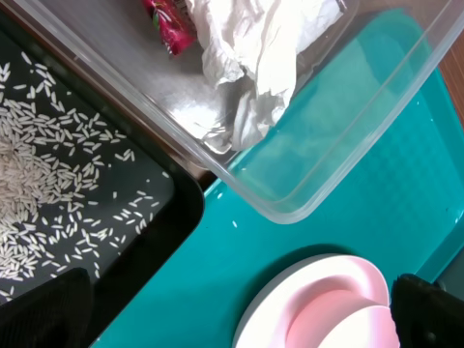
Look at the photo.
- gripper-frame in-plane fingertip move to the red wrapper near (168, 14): 3.7 centimeters to the left, then 7.6 centimeters up.
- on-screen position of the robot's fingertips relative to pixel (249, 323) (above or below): Above.
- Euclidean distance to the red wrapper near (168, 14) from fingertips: 13.9 centimeters.
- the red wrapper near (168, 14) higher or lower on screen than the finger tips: Higher.
